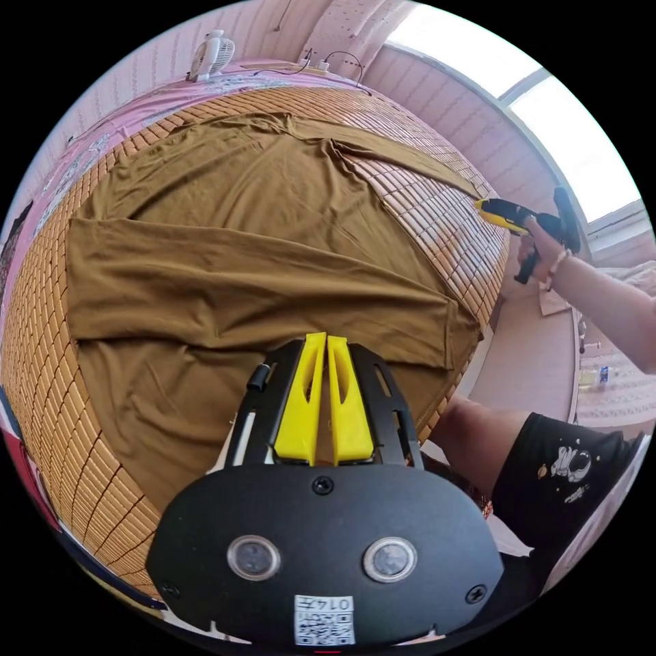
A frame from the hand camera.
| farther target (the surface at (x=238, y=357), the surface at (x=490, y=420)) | the surface at (x=490, y=420) |
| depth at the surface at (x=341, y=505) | 4 cm |
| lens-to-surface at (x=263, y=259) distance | 17 cm |
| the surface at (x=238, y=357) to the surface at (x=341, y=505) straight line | 14 cm |
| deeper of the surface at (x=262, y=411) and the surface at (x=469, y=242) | the surface at (x=469, y=242) |
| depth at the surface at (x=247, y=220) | 17 cm |
